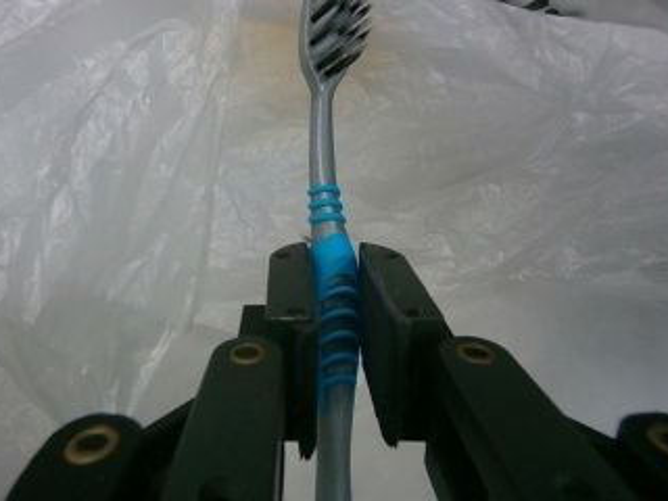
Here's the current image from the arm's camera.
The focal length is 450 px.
**Work out how far the spot seen at (61, 209) is from the camera's viewpoint.**
about 208 mm

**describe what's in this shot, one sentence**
A black two-jaw gripper holds a gray and blue toothbrush upright in the frame, with crinkled clear plastic behind it.

**From the camera's point of view, which is nearer: the spot at (401, 186) or the toothbrush seen at (326, 209)?**
the toothbrush seen at (326, 209)

**Which is further off, the spot at (420, 387) or the spot at (451, 251)?**
the spot at (451, 251)

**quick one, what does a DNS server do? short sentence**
It translates domain names into IP addresses.

**Please report the distance between the lens and the spot at (437, 264).**
about 226 mm

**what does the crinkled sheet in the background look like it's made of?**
Thin translucent plastic

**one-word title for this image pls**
Grip

